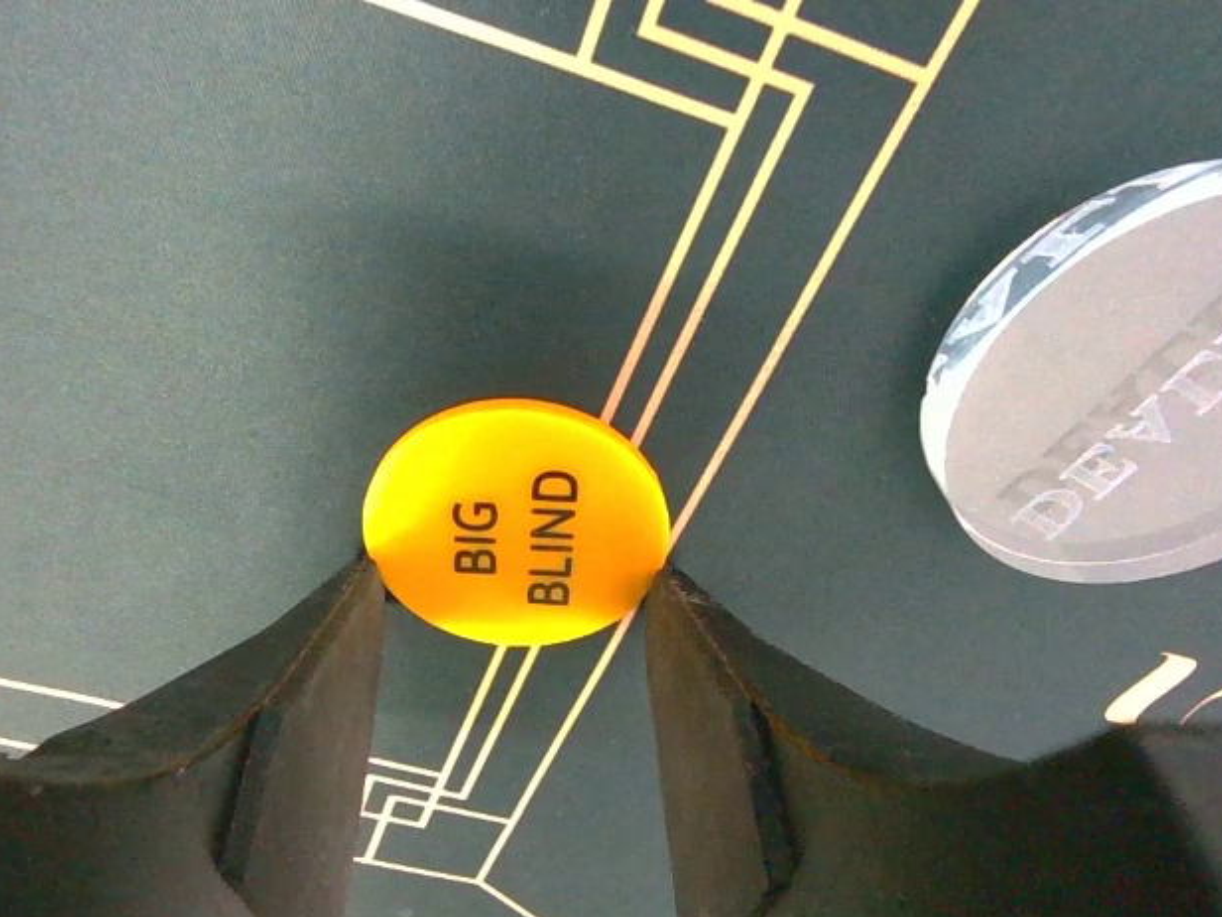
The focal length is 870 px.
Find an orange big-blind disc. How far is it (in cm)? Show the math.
Pixel: (514, 517)
Edge pixels: (364, 523), (669, 523)
Span in pixels = 669 - 364 = 305 px
Actual span ≈ 4.8 cm
Depth = focal length * actual span / span in pixels = 870 * 4.8 / 305 = 13.7 cm
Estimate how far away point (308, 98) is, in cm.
10.2
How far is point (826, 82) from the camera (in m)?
0.101
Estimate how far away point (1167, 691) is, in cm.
16.4
